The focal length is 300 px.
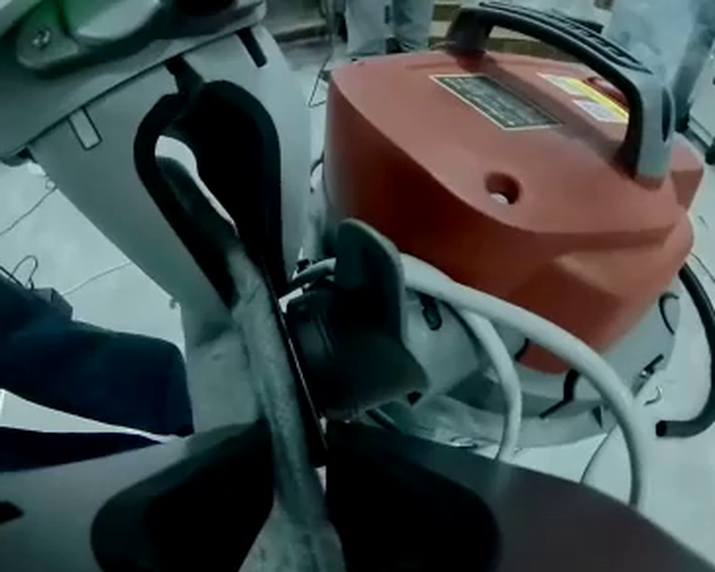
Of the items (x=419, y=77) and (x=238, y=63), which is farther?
(x=419, y=77)

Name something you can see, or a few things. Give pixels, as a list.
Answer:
- white hose [562, 348]

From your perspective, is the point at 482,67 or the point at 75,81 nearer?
the point at 75,81

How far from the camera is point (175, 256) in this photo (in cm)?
9.0

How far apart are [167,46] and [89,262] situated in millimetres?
964

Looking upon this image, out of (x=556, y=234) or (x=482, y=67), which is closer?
(x=556, y=234)

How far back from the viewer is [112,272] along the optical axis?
65.3cm

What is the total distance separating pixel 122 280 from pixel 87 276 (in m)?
0.157

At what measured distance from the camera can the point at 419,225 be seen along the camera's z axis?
0.108 meters

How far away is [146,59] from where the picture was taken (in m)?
0.063

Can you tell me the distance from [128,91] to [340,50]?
5.866ft

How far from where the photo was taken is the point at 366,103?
0.393 feet

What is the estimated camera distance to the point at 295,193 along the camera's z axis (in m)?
0.119

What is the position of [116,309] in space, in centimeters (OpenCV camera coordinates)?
(-61.1, 6.5, 60.2)

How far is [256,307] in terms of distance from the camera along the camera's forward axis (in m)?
0.110

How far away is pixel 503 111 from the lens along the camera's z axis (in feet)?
0.405

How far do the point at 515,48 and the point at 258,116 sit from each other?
1.901m

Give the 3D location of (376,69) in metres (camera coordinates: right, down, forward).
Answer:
(0.014, -0.119, 0.144)
